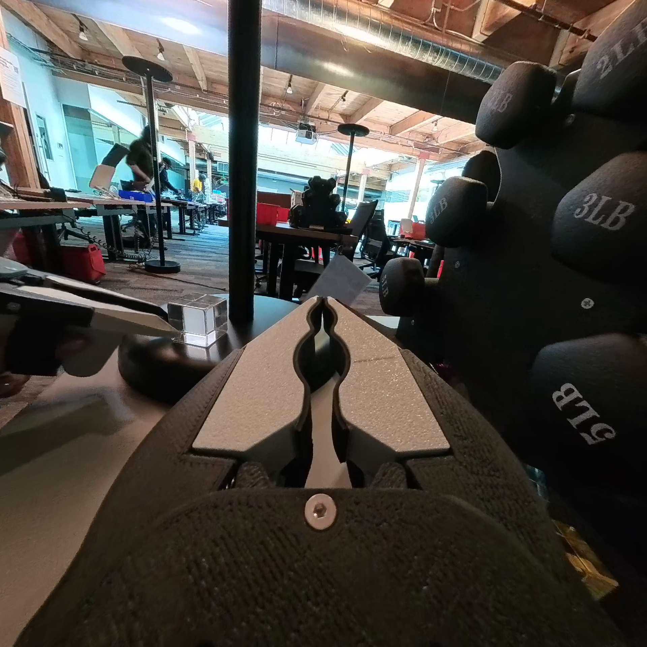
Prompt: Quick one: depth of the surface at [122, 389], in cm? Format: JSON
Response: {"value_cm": 24.0}

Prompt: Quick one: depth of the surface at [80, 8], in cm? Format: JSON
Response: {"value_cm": 277.7}

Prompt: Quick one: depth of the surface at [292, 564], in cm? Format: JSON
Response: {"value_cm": 4.4}

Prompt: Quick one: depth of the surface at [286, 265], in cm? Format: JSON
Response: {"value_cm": 157.1}

